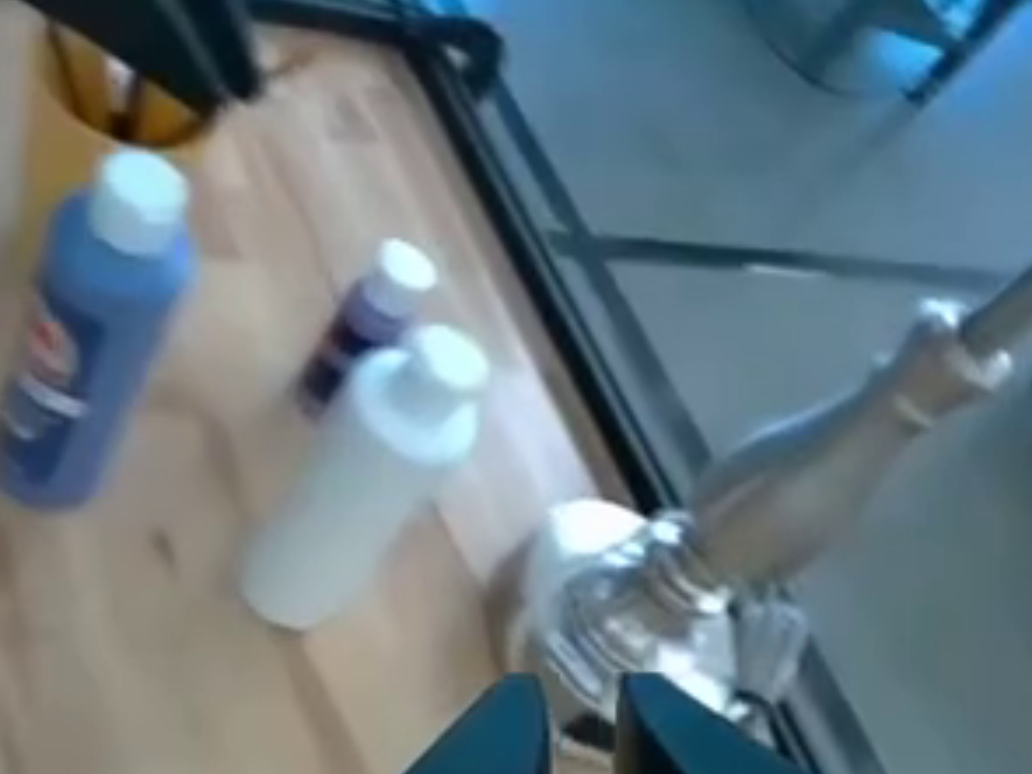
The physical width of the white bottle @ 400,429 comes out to 0.044 m.
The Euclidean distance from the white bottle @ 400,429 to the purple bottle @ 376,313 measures 0.131 m.
